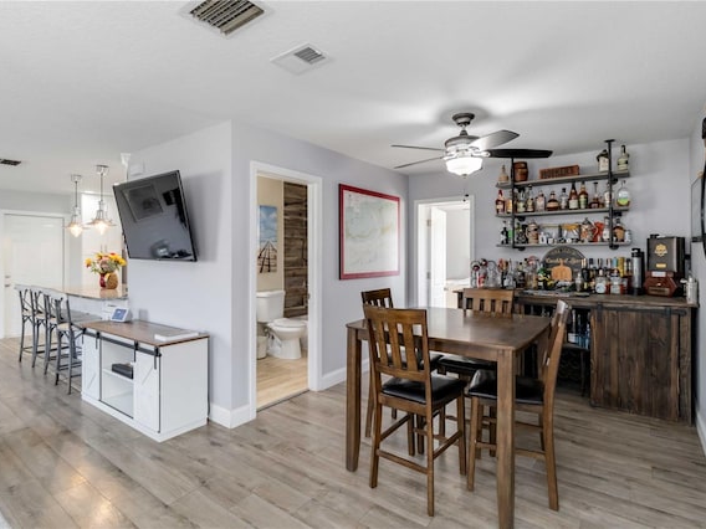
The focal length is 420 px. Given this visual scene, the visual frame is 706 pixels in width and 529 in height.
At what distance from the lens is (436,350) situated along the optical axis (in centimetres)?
221

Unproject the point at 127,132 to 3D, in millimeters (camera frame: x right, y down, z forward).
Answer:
(-1898, -1116, 3578)

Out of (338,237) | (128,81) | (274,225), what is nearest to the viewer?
(128,81)

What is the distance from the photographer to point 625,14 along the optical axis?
1769 mm

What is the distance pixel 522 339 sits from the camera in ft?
7.04

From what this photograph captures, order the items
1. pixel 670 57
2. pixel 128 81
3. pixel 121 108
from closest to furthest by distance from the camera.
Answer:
pixel 670 57 < pixel 128 81 < pixel 121 108

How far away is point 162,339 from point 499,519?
98.3 inches

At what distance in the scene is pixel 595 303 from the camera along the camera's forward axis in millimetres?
3463

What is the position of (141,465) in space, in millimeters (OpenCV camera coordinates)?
(-1342, 1274, 2690)

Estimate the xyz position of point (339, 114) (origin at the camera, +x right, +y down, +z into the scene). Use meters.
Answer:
(-0.09, -1.12, 3.10)

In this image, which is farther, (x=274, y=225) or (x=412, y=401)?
(x=274, y=225)

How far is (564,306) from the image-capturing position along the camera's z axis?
2.10 metres

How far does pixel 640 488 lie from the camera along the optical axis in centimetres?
230

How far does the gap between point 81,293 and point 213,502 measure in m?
3.69

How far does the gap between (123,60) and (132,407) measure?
2.68 m

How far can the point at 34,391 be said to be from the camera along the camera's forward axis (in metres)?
4.10

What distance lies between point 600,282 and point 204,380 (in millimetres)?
3683

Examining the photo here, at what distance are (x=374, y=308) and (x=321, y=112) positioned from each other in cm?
164

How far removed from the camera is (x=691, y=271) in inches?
136

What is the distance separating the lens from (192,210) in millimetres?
3592

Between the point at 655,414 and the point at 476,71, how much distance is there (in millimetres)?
3006

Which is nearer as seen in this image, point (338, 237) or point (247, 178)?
point (247, 178)

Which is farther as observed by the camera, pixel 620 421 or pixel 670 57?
pixel 620 421
